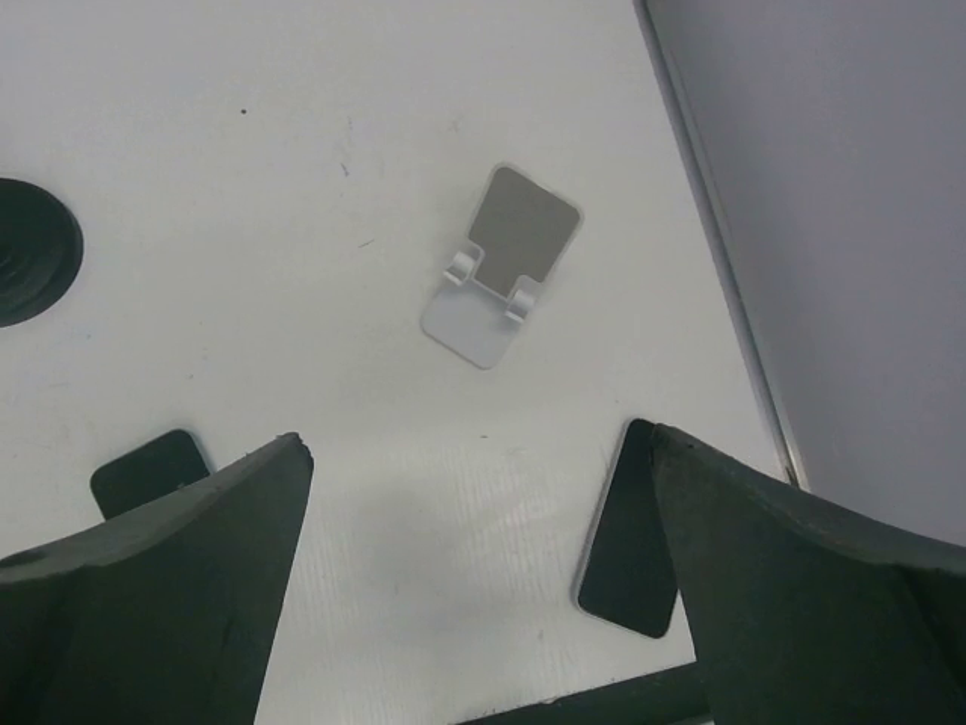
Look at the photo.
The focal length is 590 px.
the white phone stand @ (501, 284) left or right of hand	right
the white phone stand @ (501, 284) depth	419 mm
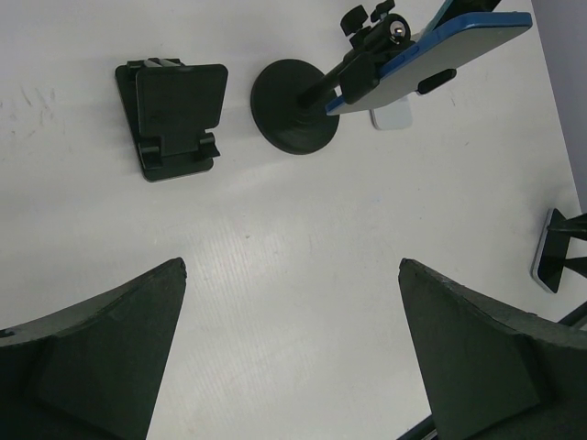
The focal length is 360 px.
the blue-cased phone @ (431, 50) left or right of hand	right
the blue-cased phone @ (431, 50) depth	209 mm
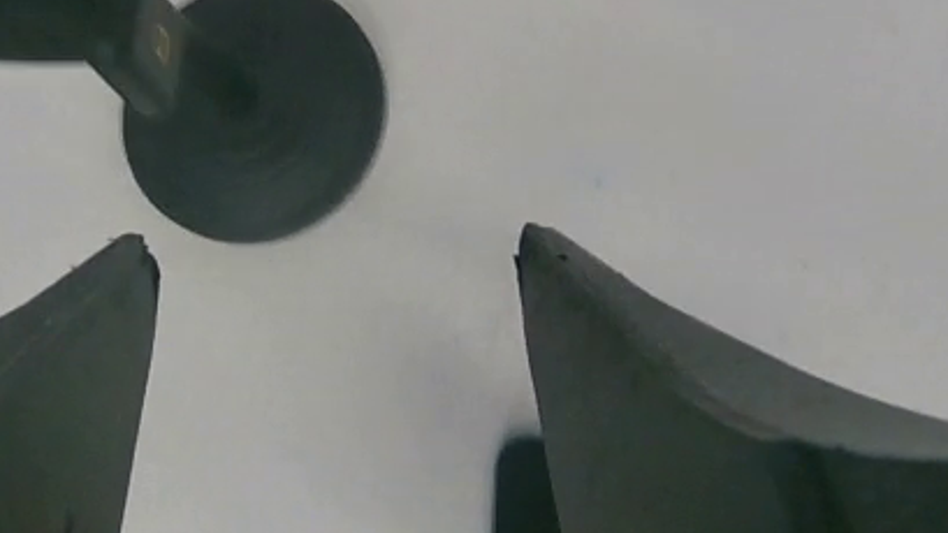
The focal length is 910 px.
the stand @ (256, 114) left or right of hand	left
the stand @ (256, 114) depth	365 mm
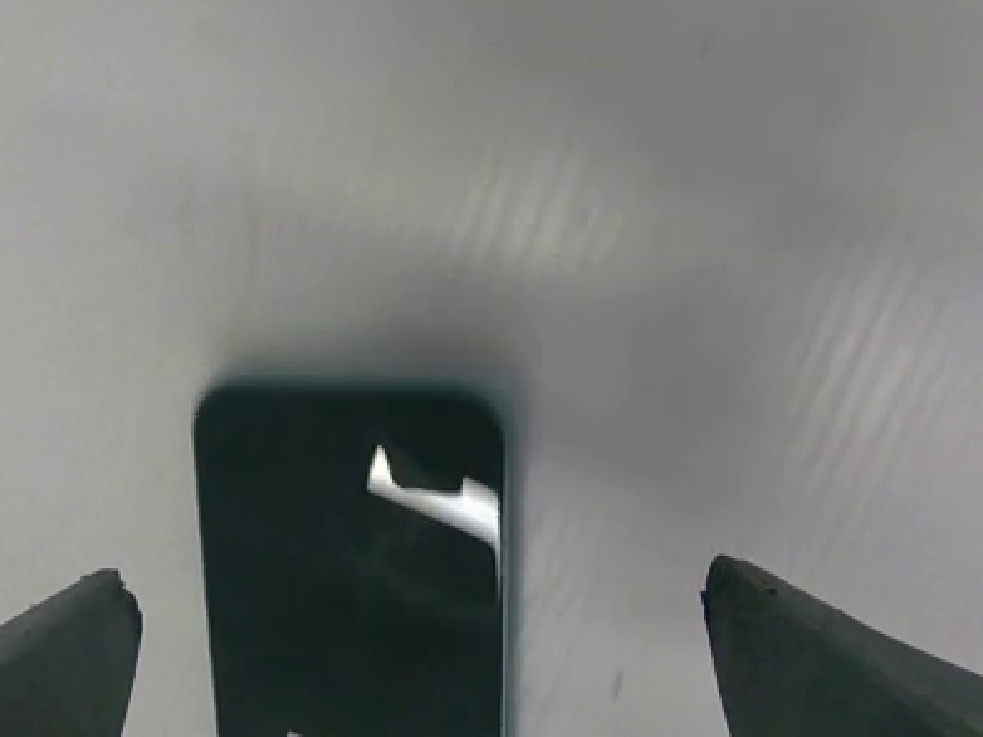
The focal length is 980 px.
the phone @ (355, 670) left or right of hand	left
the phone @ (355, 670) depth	233 mm
